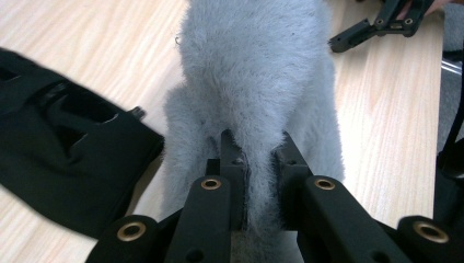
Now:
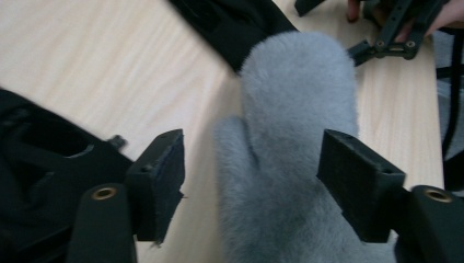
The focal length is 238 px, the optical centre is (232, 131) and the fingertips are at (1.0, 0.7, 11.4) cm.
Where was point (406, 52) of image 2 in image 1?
[404, 29]
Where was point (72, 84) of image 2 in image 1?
[99, 63]
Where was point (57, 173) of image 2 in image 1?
[90, 136]
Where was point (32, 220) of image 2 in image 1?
[73, 172]
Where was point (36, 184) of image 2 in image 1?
[75, 144]
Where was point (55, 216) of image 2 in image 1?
[90, 169]
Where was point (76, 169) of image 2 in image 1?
[105, 133]
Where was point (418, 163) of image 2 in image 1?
[413, 137]
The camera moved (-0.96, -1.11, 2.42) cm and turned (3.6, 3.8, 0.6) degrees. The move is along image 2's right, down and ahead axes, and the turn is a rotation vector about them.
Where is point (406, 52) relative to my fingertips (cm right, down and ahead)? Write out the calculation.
Match in image 1: (404, 29)
Lens distortion: small
Corrected for the turn = (404, 29) rotated by (-3.6, -3.8, -0.6) degrees = (376, 49)
Parallax in x = 376 - 406 = -30 px
Pixels from centre = 376 - 232 = 144 px
Depth = (focal length * move right - pixels from centre * move ahead) / parallax = (238 * (-0.96) - 144 * 2.42) / (-30) = (-228.48 - 348.48) / (-30) = -576.96 / (-30) = 19.2 cm
Right of the camera: about 14.2 cm
Down from the camera: about -6.5 cm
Offset = (right, down, depth) - fingertips = (14.2, -6.5, 19.2) - (1.0, 0.7, 11.4) = (13.2, -7.2, 7.8) cm
Between the fingers? no
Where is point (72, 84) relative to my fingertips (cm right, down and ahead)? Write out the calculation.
Match in image 1: (99, 63)
Lens distortion: small
Corrected for the turn = (99, 63) rotated by (-3.6, -3.8, -0.6) degrees = (79, 78)
Parallax in x = 79 - 72 = 7 px, too small to triangulate
Depth by eye: about 20.2 cm
Right of the camera = (x - centre x) * depth / focal length = (72 - 232) * 20.2 / 238 = -13.6 cm
Down from the camera = (y - centre y) * depth / focal length = (84 - 131) * 20.2 / 238 = -4.0 cm
Offset = (right, down, depth) - fingertips = (-13.6, -4.0, 20.2) - (1.0, 0.7, 11.4) = (-14.6, -4.7, 8.8) cm
Between the fingers? no
